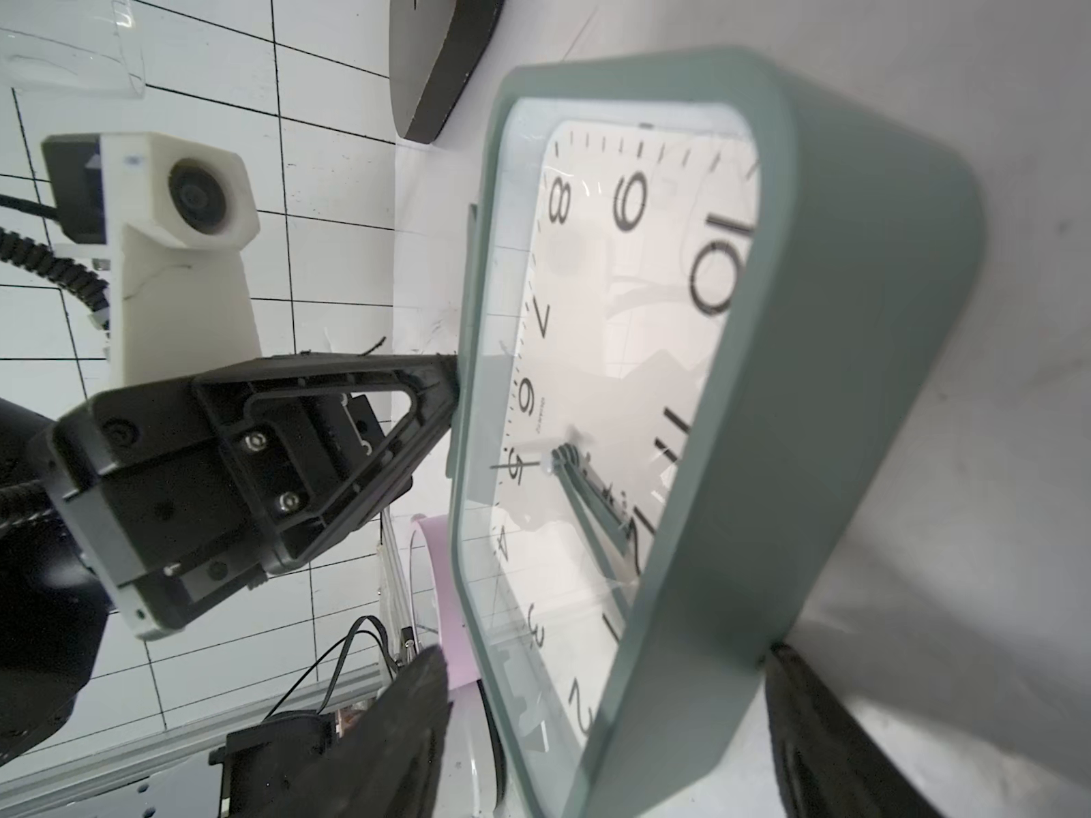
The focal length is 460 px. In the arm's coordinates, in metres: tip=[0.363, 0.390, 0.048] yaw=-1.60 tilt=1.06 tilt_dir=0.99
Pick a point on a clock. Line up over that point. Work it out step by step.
Clock: pixel (725, 243)
Where the gripper would land: (714, 632)
Error right in the picture: about 0.032 m
Error up in the picture: about 0.074 m
Picture right, in the arm's axes = (cos(yaw), sin(yaw)) = (cos(-1.60), sin(-1.60)) = (-0.029, -1.000)
Picture up, in the arm's axes = (-sin(yaw), cos(yaw)) = (1.000, -0.029)
Move = error right * picture right + error up * picture up = 0.032 * (-0.029, -1.000) + 0.074 * (1.000, -0.029) = (0.073, -0.034) m
Target = tip + move = (0.363, 0.390) + (0.073, -0.034) = (0.436, 0.356) m
Distance to move = sqrt(0.073^2 + (-0.034)^2) = 0.081 m
Lined up before the move (within 0.02 m)? 0.081 >= 0.02, so no
